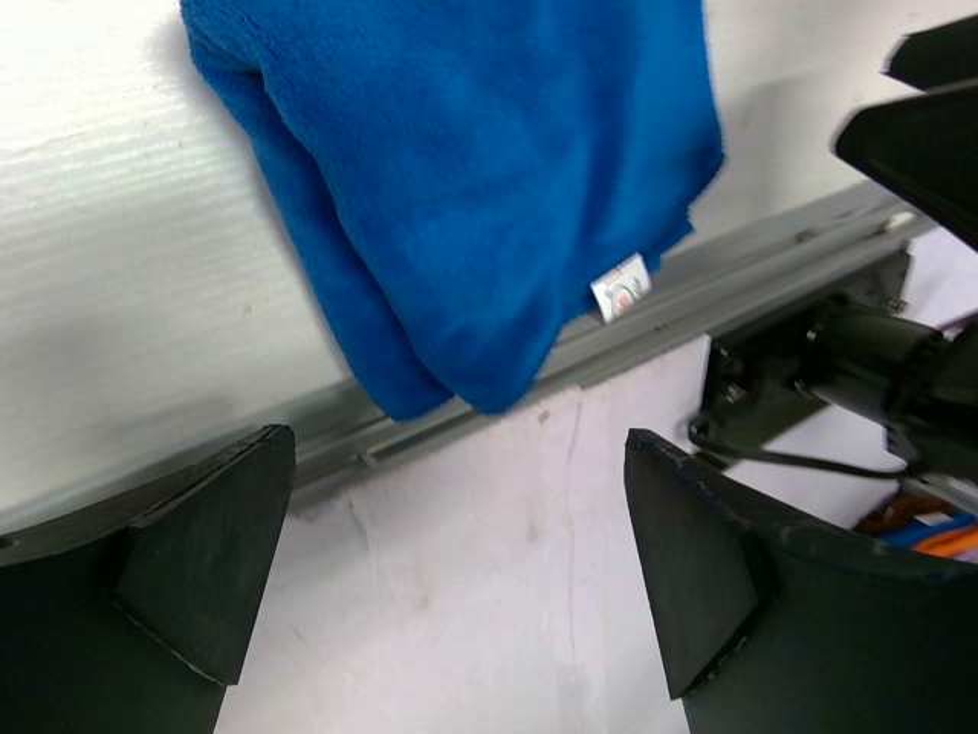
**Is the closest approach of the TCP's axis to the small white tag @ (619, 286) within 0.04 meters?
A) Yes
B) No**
B

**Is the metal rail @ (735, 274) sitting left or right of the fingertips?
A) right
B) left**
A

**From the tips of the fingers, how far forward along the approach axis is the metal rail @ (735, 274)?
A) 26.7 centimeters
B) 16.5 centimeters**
B

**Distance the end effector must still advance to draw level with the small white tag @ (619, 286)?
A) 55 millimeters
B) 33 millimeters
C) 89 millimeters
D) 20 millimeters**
C

